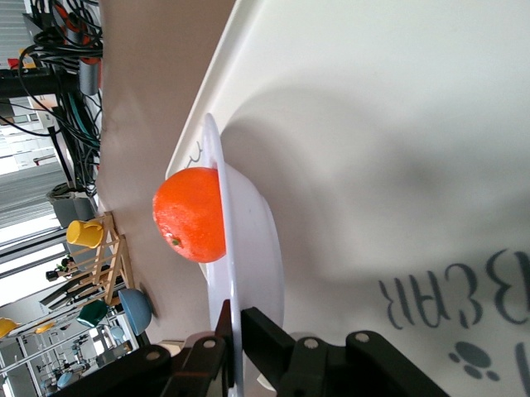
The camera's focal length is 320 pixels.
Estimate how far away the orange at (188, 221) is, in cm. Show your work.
Real size ≈ 5.6 cm
Opposite edges: (182, 170), (193, 260)
Size in the image = √((193 − 182)² + (260 − 170)²) = 91 px
Distance = focal length × real size / size in the image = 320 × 5.6 / 91 = 19.7 cm
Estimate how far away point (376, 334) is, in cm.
11.1
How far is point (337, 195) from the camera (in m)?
0.189
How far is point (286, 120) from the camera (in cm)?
20.6
